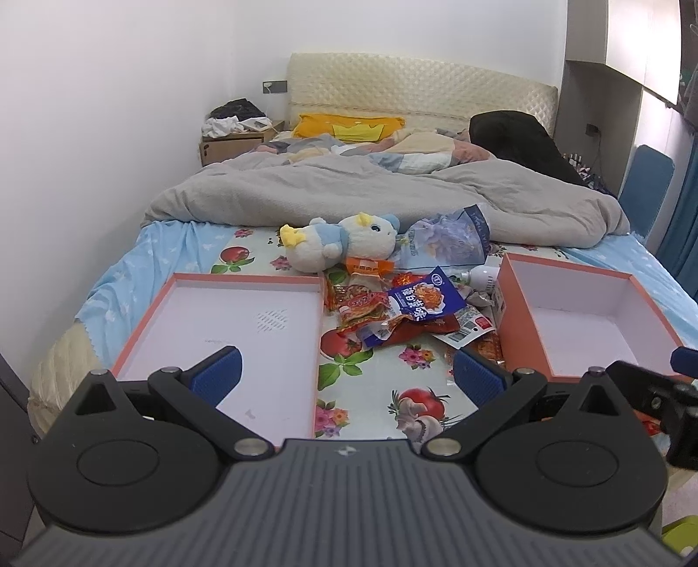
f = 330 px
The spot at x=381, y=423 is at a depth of four hundred millimetres.
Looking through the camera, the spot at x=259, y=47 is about one thousand eight hundred two millimetres away.
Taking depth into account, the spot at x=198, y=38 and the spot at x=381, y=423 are two thousand forty millimetres apart.
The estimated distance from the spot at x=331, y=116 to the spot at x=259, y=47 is seven hundred eighty-four millimetres.
